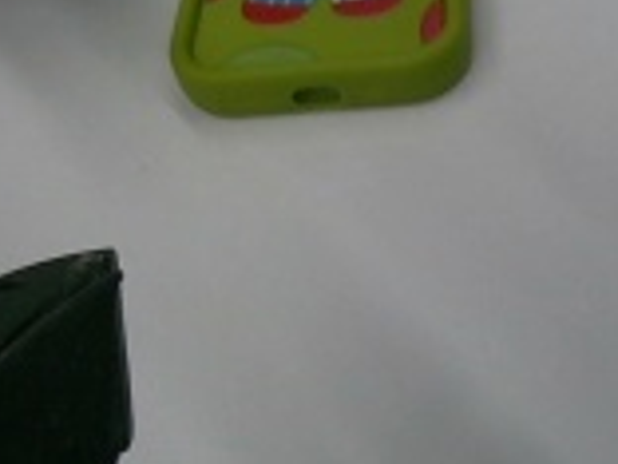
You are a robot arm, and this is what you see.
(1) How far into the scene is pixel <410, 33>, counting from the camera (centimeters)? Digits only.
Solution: 20.8
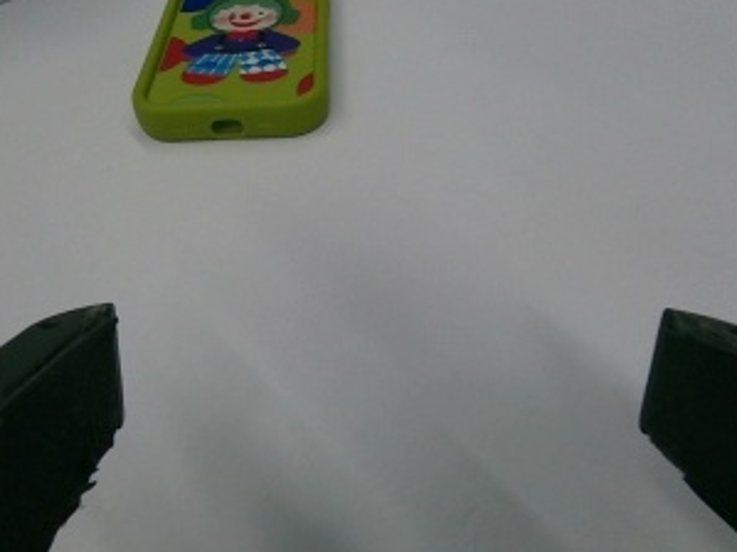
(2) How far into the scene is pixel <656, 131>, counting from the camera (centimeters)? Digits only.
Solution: 20.5
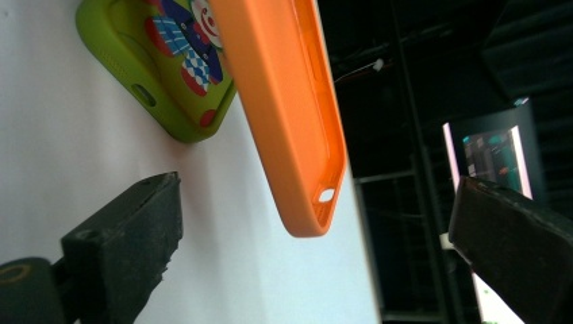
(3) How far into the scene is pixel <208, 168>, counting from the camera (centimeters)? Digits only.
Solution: 16.3
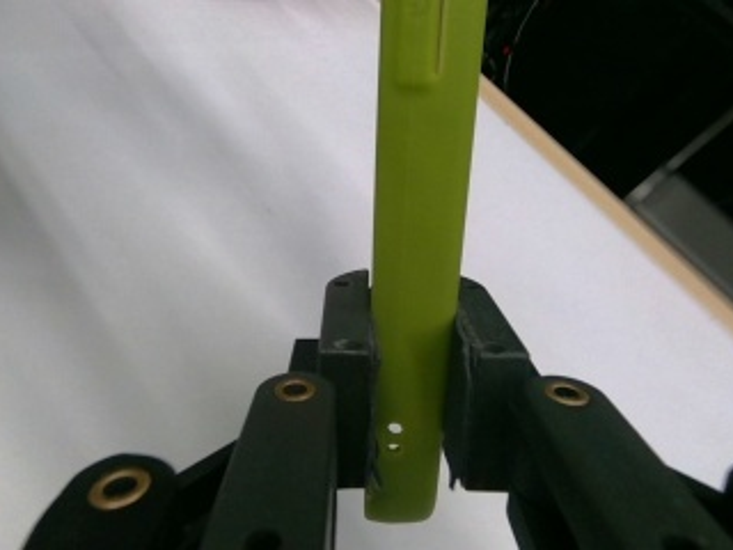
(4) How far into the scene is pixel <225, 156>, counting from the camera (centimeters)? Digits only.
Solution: 22.5
